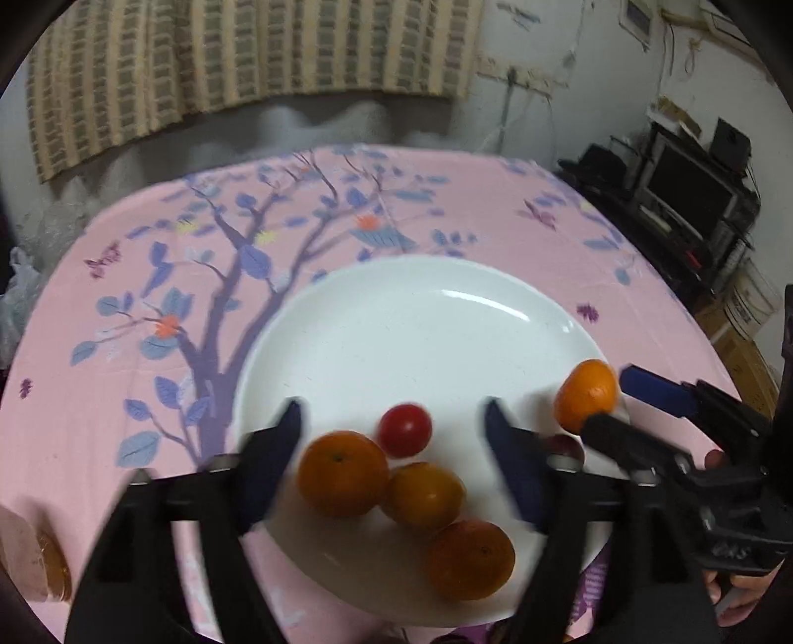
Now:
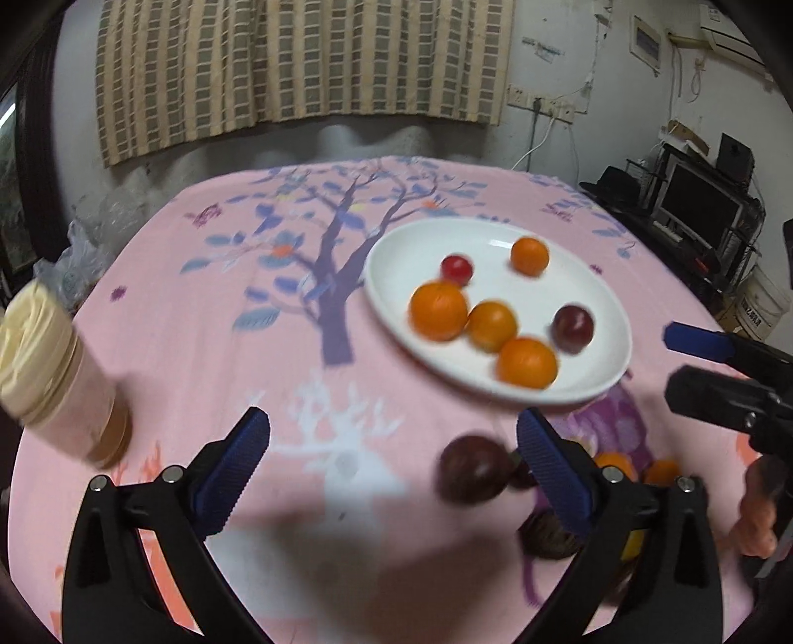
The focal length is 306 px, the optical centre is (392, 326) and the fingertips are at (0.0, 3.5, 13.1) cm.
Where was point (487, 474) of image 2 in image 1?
out of view
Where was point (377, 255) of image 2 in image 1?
[266, 351]
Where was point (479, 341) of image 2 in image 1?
[404, 518]
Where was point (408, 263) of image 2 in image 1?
[315, 353]
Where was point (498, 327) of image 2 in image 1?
[432, 507]
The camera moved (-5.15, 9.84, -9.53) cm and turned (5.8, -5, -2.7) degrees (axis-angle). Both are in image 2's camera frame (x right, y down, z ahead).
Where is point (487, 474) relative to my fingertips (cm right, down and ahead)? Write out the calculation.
Same point in image 1: out of view, so can't triangulate
Depth by eye ~ 13.6 cm
Right of the camera ~ 4.8 cm
Down from the camera ~ 7.5 cm
Offset = (right, down, depth) - fingertips = (4.8, 7.5, 13.6) - (0.0, 3.5, 13.1) = (4.8, 4.0, 0.5) cm
Between the fingers? no
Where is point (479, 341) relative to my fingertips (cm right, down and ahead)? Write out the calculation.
Same point in image 1: (404, 518)
Lens distortion: too large to triangulate
Depth by eye ~ 21.6 cm
Right of the camera ~ 6.3 cm
Down from the camera ~ 1.1 cm
Offset = (right, down, depth) - fingertips = (6.3, 1.1, 21.6) - (0.0, 3.5, 13.1) = (6.3, -2.4, 8.5) cm
Between the fingers? no
